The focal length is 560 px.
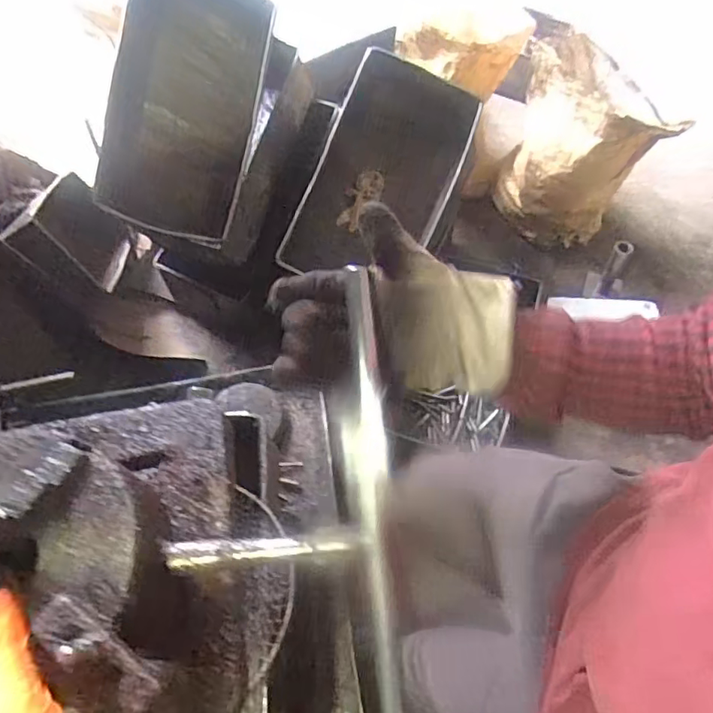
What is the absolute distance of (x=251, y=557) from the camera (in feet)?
1.414

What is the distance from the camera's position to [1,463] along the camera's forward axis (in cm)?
43.8

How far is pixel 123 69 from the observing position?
1.486 metres

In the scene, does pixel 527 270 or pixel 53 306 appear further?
pixel 527 270

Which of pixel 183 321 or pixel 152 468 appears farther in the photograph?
pixel 183 321

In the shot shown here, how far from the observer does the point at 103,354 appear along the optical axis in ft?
5.088

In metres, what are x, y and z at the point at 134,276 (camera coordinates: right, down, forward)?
(-0.722, -0.261, 1.886)

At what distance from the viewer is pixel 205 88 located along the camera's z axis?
5.273ft

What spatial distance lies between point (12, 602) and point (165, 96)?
151.9 centimetres

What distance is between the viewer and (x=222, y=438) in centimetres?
51.8

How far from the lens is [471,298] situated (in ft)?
1.522

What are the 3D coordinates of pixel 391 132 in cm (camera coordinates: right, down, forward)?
(9.6, -60.5, 152.5)

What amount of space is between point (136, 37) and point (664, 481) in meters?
1.572

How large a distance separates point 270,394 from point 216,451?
627 mm

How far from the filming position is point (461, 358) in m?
0.478

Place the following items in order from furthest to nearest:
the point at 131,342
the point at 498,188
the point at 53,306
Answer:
the point at 498,188, the point at 131,342, the point at 53,306

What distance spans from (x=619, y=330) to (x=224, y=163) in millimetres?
1447

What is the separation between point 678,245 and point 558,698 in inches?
74.12

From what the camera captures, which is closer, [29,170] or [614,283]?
[614,283]

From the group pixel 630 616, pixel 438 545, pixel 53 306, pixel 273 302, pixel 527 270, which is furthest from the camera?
pixel 527 270

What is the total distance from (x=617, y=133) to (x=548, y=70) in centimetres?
26.1

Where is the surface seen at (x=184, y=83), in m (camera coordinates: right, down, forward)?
(-0.462, -0.738, 1.564)

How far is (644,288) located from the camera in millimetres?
1908
